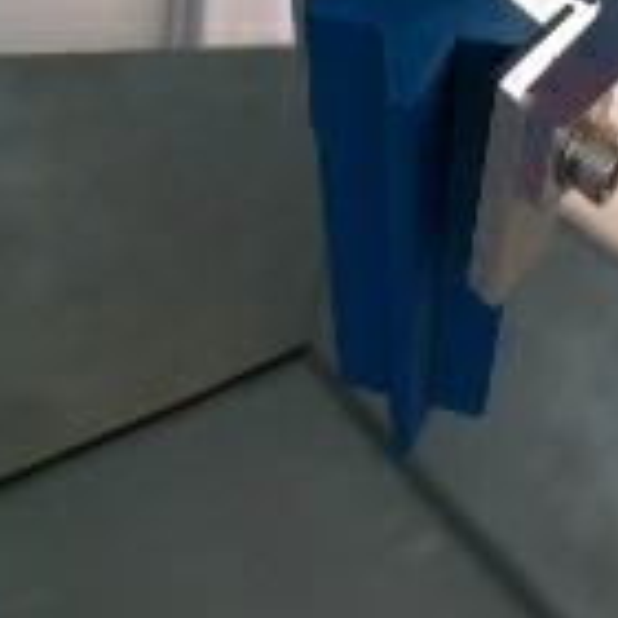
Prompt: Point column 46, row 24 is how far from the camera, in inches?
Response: roughly 37.0 inches

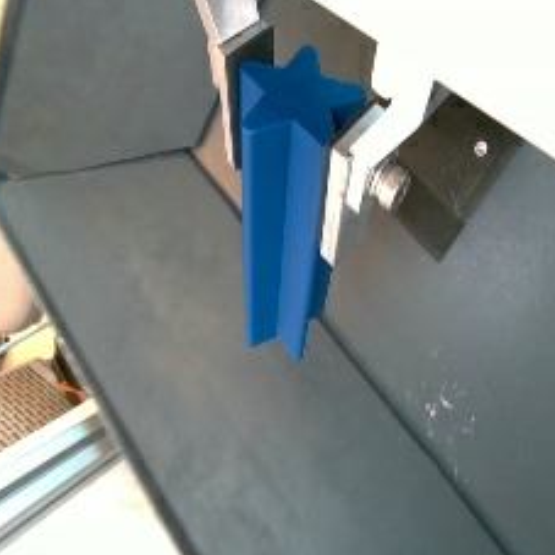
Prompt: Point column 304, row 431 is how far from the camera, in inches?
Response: roughly 14.7 inches

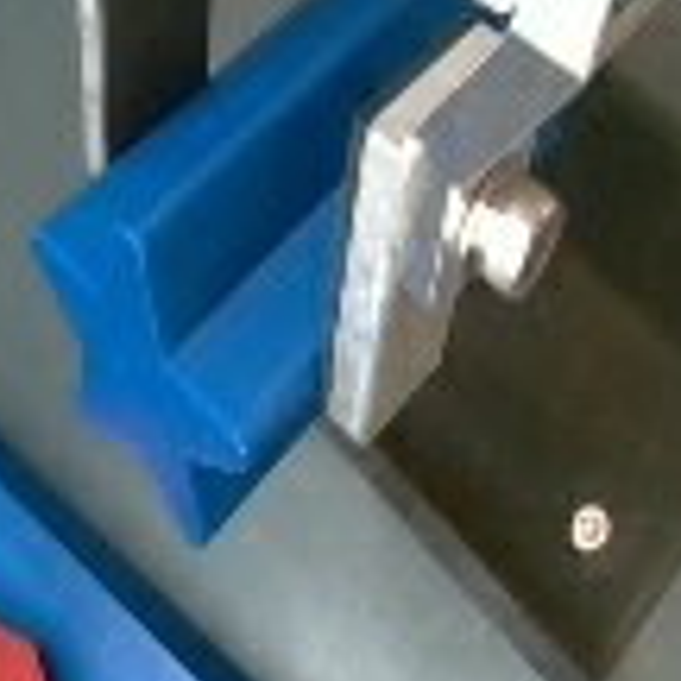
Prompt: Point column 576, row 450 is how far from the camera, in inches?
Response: roughly 11.7 inches

